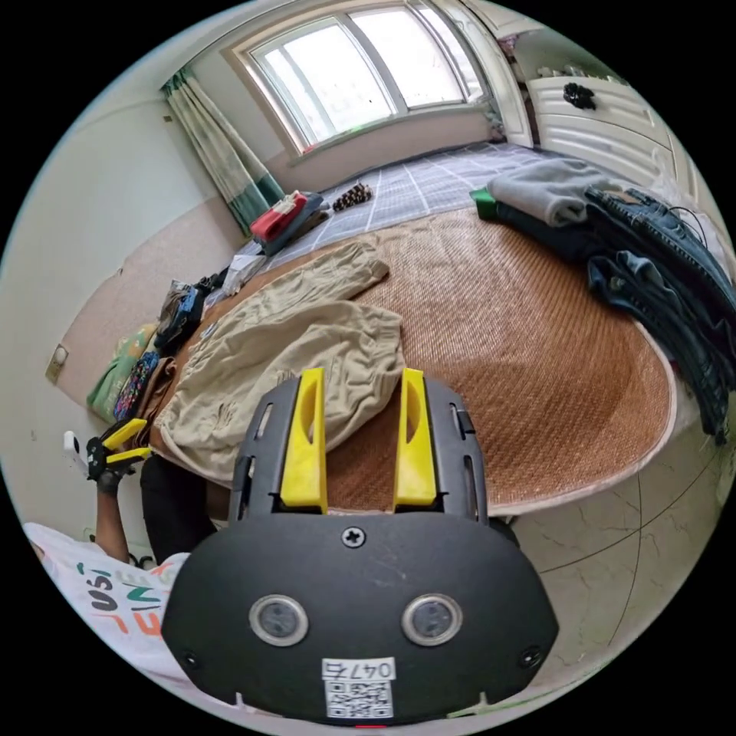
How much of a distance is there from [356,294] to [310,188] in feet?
7.147

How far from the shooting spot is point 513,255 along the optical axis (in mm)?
352

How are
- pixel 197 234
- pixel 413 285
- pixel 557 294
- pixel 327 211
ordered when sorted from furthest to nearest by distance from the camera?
pixel 197 234
pixel 327 211
pixel 413 285
pixel 557 294

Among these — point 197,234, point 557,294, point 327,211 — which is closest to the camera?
point 557,294

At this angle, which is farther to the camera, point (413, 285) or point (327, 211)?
point (327, 211)

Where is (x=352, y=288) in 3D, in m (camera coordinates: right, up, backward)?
(-0.038, 0.186, -0.438)

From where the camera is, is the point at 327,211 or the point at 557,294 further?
the point at 327,211

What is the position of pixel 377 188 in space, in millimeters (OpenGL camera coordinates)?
(46, 1136, -1036)

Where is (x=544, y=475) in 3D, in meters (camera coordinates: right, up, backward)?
(0.187, -0.106, -0.175)

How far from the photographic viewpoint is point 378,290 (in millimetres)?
436

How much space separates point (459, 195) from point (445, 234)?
0.372m

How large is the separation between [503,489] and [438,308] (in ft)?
0.942

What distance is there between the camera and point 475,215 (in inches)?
19.05

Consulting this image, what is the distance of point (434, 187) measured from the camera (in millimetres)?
747

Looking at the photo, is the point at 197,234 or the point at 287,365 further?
the point at 197,234

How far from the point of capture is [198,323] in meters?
0.872

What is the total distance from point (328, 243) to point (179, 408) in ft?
2.396

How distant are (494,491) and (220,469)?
41.9 cm

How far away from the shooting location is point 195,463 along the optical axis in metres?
0.356

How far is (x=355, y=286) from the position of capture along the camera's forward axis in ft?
1.438

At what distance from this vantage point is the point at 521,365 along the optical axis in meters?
0.244

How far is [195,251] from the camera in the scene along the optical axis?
1374 mm

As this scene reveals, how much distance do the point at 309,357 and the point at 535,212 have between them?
1.755 feet
